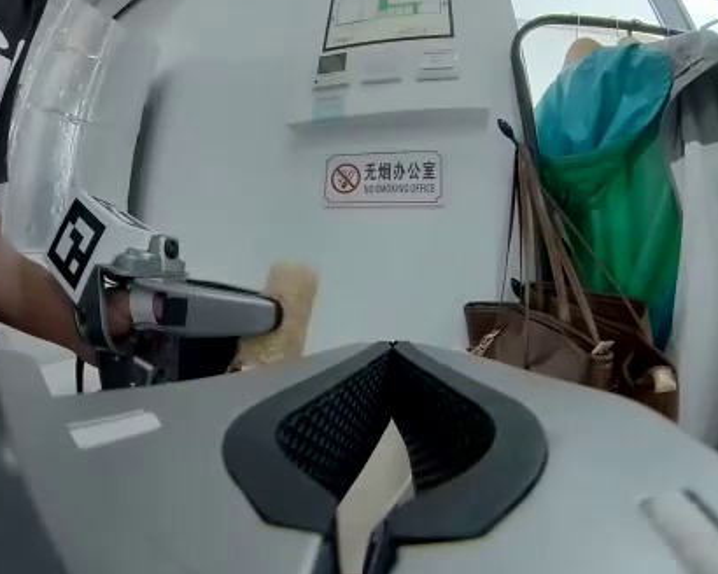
> Given 7.2in, is the spot at pixel (601, 142) nearer the camera than that? Write 1 for yes and 0 for no.
0
> Checking: how far is the spot at pixel (605, 224) from my camera right now in inches? A rough figure will do.
about 12in
> How far does the camera sit from the spot at pixel (538, 277) in inches? A rough figure will do.
about 15in
> Farther one, the spot at pixel (452, 170) or the spot at pixel (585, 144)?
the spot at pixel (452, 170)
> Is the spot at pixel (564, 67) out past 9in from the camera? Write 1 for yes and 0 for no.
1
> What's the distance from my viewpoint to the spot at pixel (408, 69) in inches? A rough figure will do.
about 15in
> For the log: distance between the spot at pixel (408, 69) and the spot at pixel (452, 170) in inches? A rough figure will do.
about 9in
